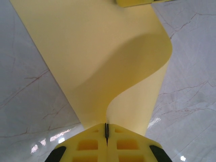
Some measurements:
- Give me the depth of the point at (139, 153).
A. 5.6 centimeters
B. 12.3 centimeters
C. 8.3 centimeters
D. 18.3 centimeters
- A.
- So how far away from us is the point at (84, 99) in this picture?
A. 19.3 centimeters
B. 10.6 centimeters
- B.
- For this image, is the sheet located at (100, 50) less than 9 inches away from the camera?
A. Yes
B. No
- A.
